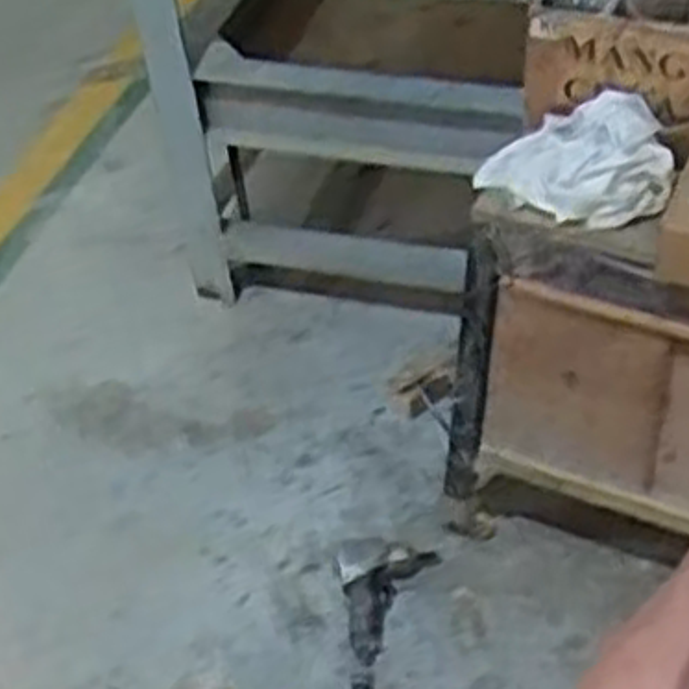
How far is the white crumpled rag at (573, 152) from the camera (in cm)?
136.1
